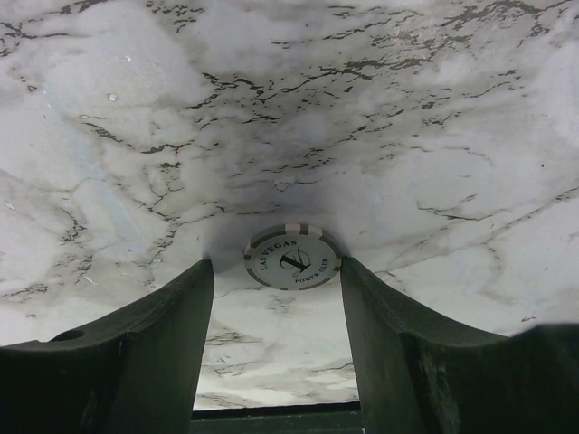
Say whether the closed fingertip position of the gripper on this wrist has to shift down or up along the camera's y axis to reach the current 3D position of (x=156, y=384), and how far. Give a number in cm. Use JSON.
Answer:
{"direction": "down", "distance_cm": 2.0}

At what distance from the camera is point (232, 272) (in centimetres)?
15.4

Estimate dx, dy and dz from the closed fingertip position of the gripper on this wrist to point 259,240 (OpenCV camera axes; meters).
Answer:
(-0.007, -0.011, -0.011)

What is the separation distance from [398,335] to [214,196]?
0.079 m

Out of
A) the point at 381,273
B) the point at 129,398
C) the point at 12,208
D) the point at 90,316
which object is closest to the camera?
the point at 129,398

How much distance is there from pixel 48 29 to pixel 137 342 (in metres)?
0.078

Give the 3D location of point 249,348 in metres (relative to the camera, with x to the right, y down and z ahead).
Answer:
(-0.025, 0.075, 0.204)

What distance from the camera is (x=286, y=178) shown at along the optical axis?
11.9 centimetres

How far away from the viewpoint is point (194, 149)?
110 millimetres

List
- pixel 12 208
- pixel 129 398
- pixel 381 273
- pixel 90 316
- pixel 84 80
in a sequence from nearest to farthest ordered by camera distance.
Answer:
pixel 129 398, pixel 84 80, pixel 12 208, pixel 381 273, pixel 90 316

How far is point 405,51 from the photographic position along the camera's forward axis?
91 mm

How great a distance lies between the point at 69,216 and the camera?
5.09 inches

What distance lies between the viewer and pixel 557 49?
0.091m

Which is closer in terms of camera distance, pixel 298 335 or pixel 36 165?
pixel 36 165

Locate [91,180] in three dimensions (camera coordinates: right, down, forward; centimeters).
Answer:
(-6.7, -1.3, 11.8)

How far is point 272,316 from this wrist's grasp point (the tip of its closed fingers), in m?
0.043

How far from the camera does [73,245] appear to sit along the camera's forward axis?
14.0 cm

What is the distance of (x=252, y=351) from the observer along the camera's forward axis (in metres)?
0.206

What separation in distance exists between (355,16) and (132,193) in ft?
0.293

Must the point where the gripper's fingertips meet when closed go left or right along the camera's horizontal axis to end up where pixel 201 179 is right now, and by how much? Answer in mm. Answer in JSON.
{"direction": "left", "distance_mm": 24}

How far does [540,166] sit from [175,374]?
131 mm

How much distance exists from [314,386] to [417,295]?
11.9cm

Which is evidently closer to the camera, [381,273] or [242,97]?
[242,97]

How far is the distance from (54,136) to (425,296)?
6.36 inches

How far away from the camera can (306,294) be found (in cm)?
16.6

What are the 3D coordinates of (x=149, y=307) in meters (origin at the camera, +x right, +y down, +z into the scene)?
(-0.037, 0.023, 0.092)

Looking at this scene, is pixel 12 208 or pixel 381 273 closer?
pixel 12 208
